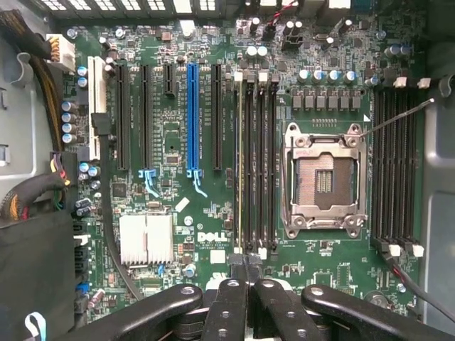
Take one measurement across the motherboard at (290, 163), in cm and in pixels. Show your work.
Actual size ~ 30.7 cm
Edge pixels: (80, 168), (421, 161)
Size in pixels = sqrt((421 - 80)**2 + (168 - 161)**2) = 341 px
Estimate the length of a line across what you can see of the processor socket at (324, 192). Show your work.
Actual size ~ 8.5 cm
Edge pixels: (324, 134), (324, 229)
Size in pixels = 229 - 134 = 95 px
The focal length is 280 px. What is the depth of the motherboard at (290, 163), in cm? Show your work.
Distance from the camera = focal length * actual size / size in pixels = 280 * 30.7 / 341 = 25.2 cm
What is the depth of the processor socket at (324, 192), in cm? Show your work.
Distance from the camera = focal length * actual size / size in pixels = 280 * 8.5 / 95 = 25.1 cm
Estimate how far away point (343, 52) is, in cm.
24.9
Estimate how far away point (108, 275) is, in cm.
25.6
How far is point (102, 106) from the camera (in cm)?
24.0
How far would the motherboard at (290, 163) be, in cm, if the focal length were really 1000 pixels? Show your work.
Distance from the camera = focal length * actual size / size in pixels = 1000 * 30.7 / 341 = 90.0 cm
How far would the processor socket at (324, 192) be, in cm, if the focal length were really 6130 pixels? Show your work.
Distance from the camera = focal length * actual size / size in pixels = 6130 * 8.5 / 95 = 548.5 cm
